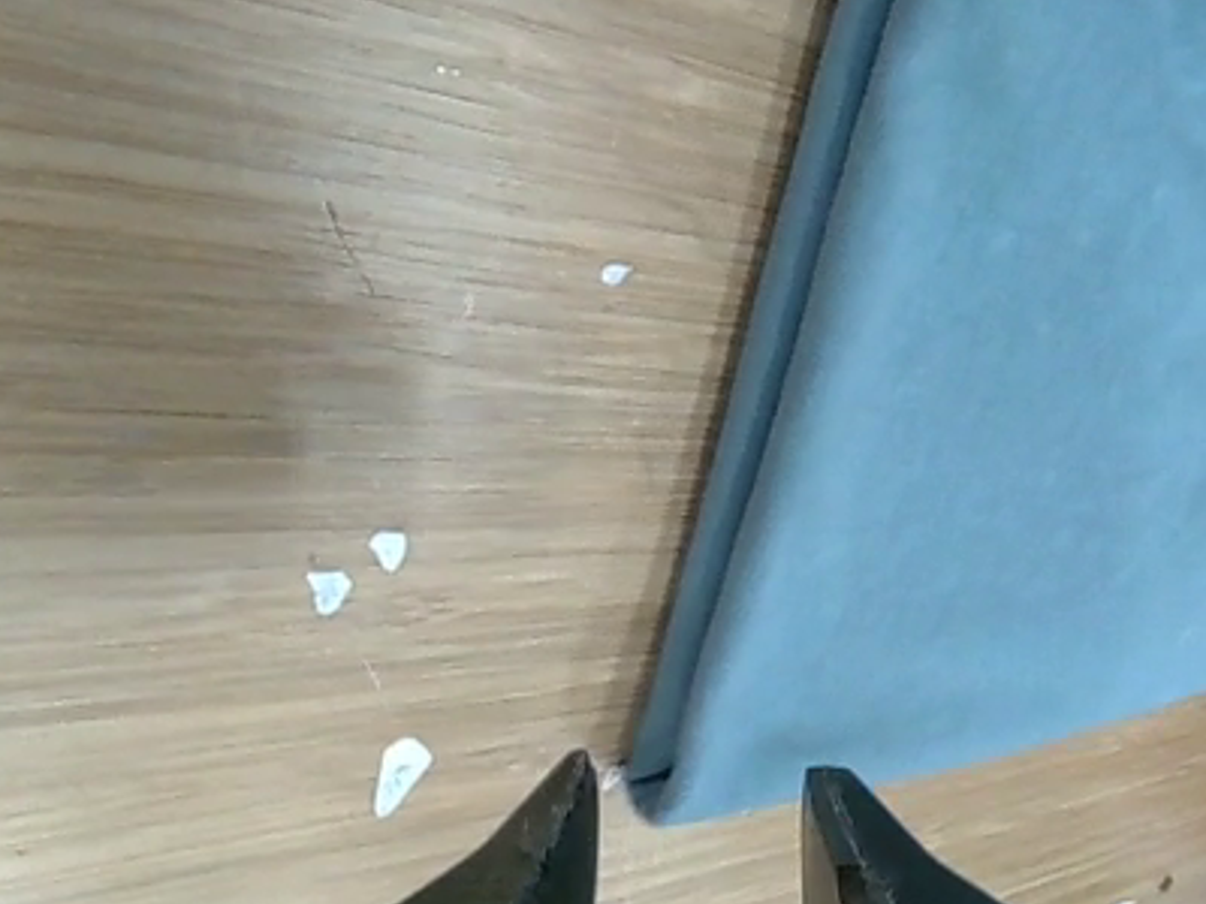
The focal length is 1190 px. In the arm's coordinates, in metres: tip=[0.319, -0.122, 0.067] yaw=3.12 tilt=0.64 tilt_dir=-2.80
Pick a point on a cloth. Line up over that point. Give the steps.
Cloth: pixel (1174, 200)
Going straight down, the gripper lands at: (497, 560)
Gap right in the picture ≈ 0.123 m
Gap up in the picture ≈ 0.040 m
Picture right, in the arm's axes = (cos(yaw), sin(yaw)) = (cos(3.12), sin(3.12)) = (-1.000, 0.022)
Picture up, in the arm's axes = (-sin(yaw), cos(yaw)) = (-0.022, -1.000)
Move = gap right × picture right + gap up × picture up = 0.123 × (-1.000, 0.022) + 0.040 × (-0.022, -1.000) = (-0.124, -0.037) m
Target = tip + move = (0.319, -0.122) + (-0.124, -0.037) = (0.195, -0.159) m
Distance to move = √((-0.124)² + (-0.037)²) = 0.129 m
Lined up before moving (within 0.02 m)? 0.129 ≥ 0.02, so no
